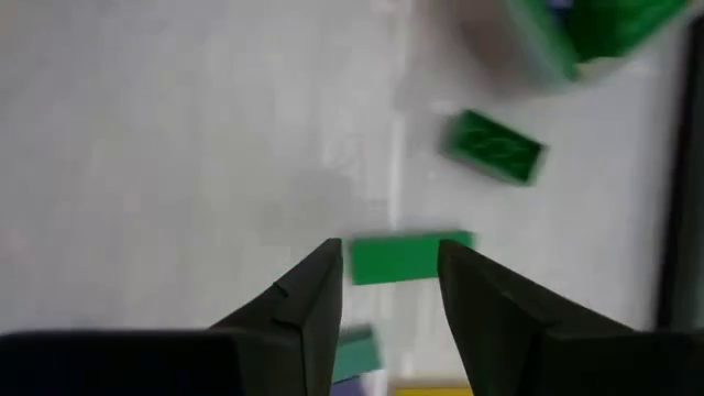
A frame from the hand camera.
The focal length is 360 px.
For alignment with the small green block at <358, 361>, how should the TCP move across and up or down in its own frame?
0.7 centimeters to the left and 13.9 centimeters down.
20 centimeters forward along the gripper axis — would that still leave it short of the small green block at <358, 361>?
No.
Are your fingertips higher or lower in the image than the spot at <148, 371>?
Higher.
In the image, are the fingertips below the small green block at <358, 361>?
No.
